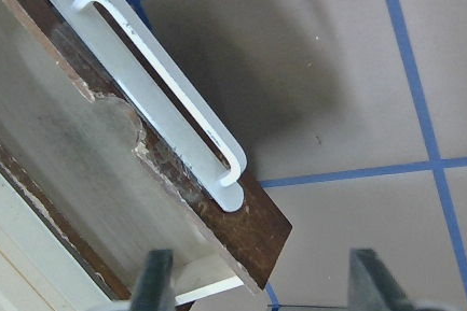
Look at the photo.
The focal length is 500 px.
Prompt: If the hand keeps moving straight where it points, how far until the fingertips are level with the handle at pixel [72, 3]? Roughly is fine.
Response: roughly 191 mm

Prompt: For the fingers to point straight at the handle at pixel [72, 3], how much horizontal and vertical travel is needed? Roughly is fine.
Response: left: 116 mm, up: 93 mm

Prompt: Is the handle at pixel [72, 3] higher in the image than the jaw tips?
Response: yes

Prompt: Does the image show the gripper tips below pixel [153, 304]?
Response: no

